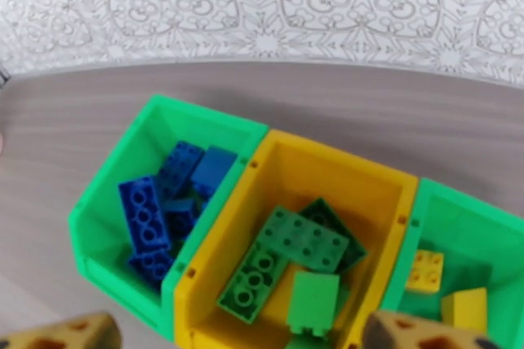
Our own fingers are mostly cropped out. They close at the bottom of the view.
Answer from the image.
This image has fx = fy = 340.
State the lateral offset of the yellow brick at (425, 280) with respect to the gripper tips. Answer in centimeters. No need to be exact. 14 centimeters to the right
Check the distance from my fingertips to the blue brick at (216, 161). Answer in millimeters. 226 millimeters
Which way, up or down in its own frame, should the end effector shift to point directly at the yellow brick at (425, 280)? down
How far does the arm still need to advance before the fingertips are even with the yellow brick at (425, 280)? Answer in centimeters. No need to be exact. 10 centimeters
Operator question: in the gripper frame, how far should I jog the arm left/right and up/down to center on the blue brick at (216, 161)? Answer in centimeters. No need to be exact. 3 centimeters to the left; 5 centimeters down
